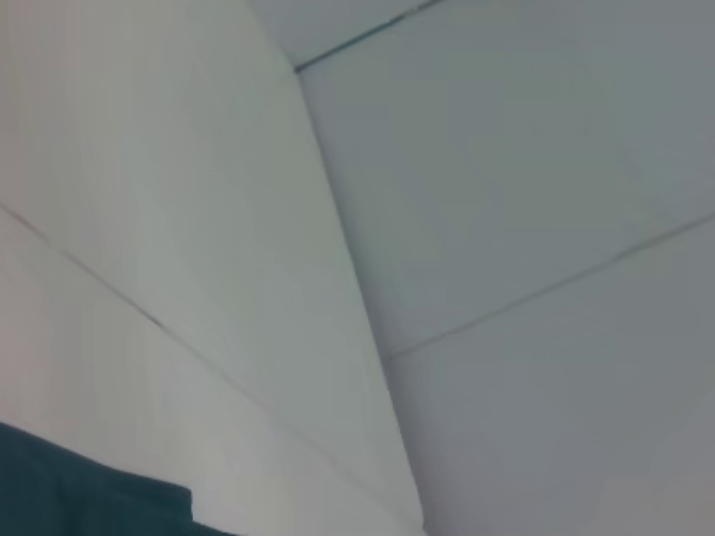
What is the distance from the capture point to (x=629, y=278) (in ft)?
3.377

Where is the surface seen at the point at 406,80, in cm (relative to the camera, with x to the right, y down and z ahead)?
(5.6, -21.6, 122.8)

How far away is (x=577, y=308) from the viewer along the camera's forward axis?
103.8cm

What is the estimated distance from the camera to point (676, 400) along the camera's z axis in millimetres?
963

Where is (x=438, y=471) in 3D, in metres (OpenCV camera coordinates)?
(0.077, 0.194, 1.032)

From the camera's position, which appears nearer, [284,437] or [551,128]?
[284,437]

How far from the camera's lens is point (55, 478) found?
15.83 inches

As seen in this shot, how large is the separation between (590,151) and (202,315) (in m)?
0.576

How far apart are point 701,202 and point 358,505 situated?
466 millimetres

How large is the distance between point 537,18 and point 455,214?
0.812 feet

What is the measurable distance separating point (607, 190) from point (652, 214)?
0.054m

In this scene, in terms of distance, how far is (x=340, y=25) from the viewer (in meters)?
1.248

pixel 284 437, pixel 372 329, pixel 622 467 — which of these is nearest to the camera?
pixel 284 437

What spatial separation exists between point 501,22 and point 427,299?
33.7cm

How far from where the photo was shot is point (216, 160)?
0.827 metres

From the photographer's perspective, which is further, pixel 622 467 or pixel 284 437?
pixel 622 467

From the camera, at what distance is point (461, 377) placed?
106.2 centimetres

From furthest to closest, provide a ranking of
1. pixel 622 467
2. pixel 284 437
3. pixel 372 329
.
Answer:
pixel 372 329, pixel 622 467, pixel 284 437

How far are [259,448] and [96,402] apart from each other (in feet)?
0.604

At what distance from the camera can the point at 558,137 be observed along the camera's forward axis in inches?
44.18

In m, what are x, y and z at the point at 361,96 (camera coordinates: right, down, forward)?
(0.005, -0.200, 1.244)

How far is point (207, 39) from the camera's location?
957 millimetres
